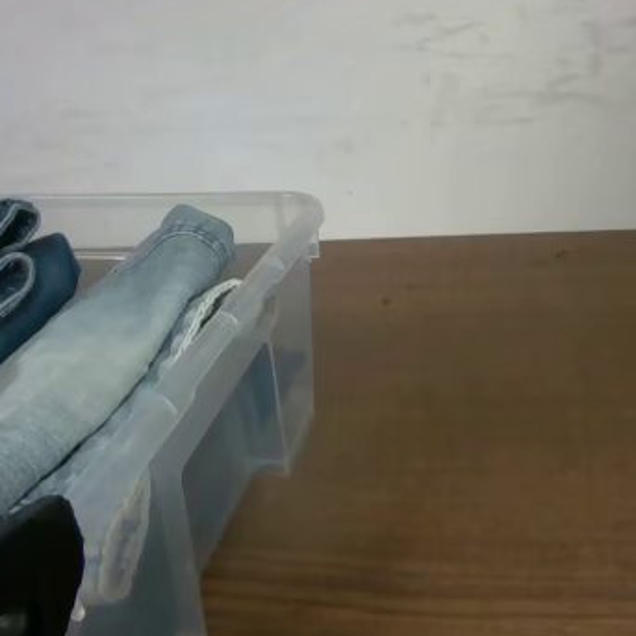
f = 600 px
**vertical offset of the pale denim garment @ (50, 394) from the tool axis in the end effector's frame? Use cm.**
5.7 centimeters down

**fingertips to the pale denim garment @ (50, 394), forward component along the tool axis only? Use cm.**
12.7 centimeters

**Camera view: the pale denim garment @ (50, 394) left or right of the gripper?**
left

